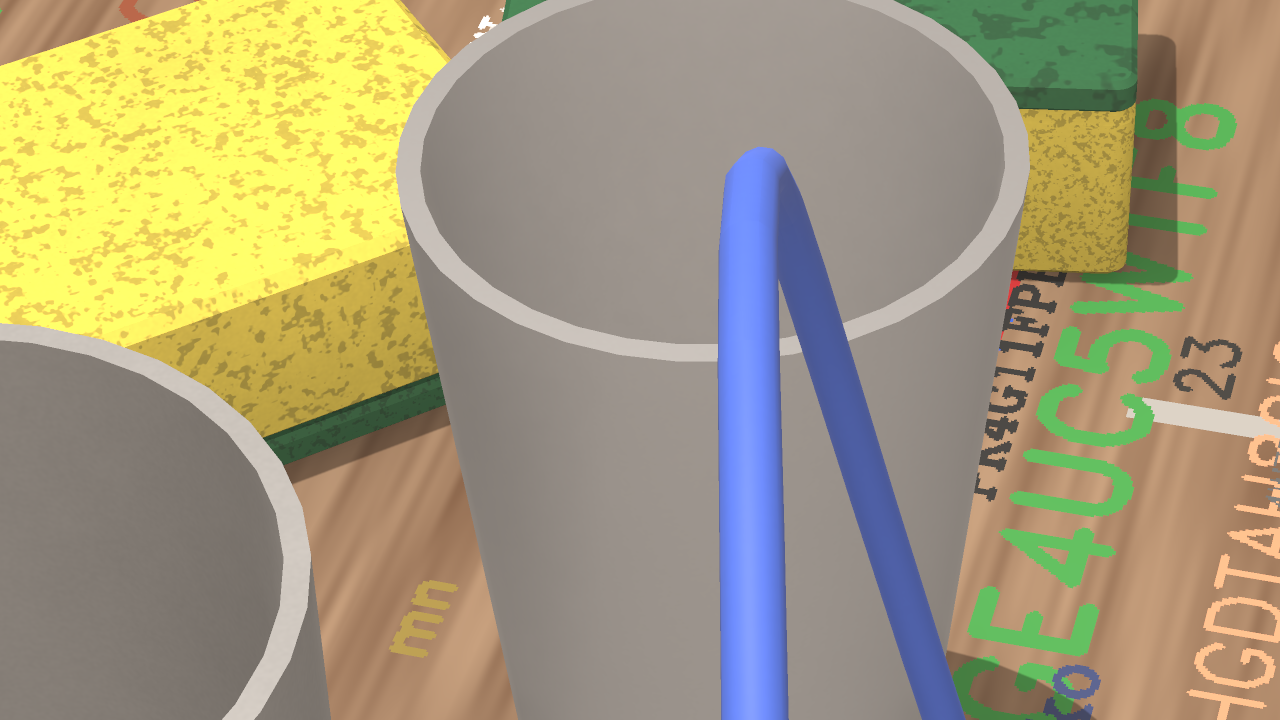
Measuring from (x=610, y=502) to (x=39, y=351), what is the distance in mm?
70

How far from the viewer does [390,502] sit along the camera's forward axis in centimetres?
59.8

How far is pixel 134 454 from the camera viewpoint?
464 mm

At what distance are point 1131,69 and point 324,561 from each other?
145 millimetres

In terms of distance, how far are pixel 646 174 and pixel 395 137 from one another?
9.4 centimetres

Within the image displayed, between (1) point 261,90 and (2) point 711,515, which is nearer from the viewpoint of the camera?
(2) point 711,515

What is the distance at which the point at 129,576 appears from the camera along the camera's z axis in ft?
1.573

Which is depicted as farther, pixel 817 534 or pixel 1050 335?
pixel 1050 335

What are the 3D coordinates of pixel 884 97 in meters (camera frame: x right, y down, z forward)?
(0.031, -0.034, 0.505)

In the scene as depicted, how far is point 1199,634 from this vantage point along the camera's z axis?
1.873ft

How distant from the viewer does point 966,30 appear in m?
0.617

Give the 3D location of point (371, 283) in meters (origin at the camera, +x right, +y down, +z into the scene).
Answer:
(-0.040, -0.011, 0.590)

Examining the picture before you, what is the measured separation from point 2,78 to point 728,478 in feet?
1.273

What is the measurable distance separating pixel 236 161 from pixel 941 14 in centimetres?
11.3

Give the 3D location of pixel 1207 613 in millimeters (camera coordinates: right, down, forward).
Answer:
(83, 37, 574)

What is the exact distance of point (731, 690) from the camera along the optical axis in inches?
9.44

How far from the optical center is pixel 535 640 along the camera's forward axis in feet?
1.652

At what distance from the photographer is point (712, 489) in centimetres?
46.6

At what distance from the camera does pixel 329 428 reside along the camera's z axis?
60.3 cm

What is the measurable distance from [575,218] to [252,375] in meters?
0.088

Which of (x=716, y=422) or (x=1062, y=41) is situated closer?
(x=716, y=422)
